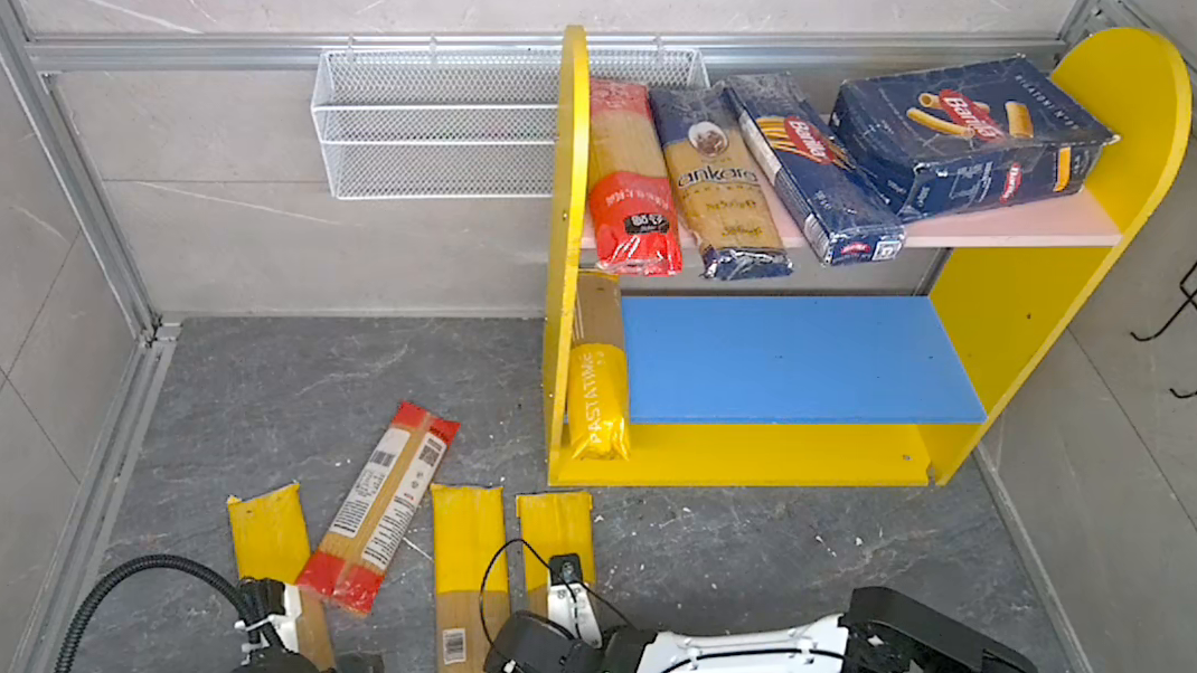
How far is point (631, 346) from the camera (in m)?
0.999
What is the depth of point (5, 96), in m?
0.932
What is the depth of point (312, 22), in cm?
91.9
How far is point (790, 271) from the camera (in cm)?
68.4
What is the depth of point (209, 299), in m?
1.243
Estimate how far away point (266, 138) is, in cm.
103.1
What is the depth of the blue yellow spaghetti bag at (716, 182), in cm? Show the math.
Edge pixels: (675, 195), (758, 168)
True span ≈ 8.2 cm
Span in the image = sqrt((758 - 675)^2 + (195 - 168)^2) = 87 px
Focal length ≈ 820 px
Depth = focal length * true span / span in the image = 820 * 8.2 / 87 = 77.3 cm
